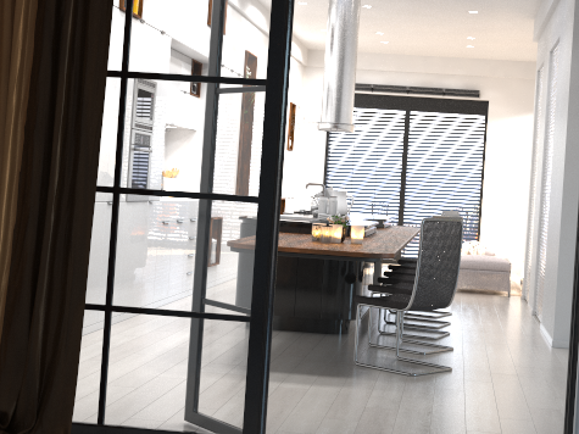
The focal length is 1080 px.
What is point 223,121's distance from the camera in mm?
4766

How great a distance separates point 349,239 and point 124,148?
344 cm

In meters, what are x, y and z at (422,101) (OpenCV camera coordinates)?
(2.13, -1.85, 17.19)

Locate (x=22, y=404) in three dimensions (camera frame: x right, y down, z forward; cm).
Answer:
(-108, 76, 453)

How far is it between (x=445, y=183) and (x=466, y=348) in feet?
29.9

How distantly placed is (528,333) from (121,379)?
213 inches

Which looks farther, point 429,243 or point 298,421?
point 429,243

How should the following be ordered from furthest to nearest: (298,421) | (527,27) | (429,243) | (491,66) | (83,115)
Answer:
1. (491,66)
2. (527,27)
3. (429,243)
4. (298,421)
5. (83,115)

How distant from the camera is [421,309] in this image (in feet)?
23.2

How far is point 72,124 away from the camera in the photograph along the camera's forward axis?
4.54 metres

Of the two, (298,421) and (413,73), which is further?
(413,73)

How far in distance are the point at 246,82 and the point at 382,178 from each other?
12764mm

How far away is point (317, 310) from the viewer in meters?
8.51

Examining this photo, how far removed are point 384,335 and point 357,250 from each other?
2.20 m

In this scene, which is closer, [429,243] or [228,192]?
[228,192]

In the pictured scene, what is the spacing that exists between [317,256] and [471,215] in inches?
431

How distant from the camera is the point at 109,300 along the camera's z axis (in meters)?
4.86

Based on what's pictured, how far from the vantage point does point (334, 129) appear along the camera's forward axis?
37.2ft

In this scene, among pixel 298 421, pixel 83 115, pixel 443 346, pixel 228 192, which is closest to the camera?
pixel 83 115

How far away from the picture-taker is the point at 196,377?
15.8 ft

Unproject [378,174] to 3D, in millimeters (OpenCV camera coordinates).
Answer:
(1439, -679, 17380)

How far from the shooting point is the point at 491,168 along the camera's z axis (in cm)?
1692

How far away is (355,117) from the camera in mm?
17611
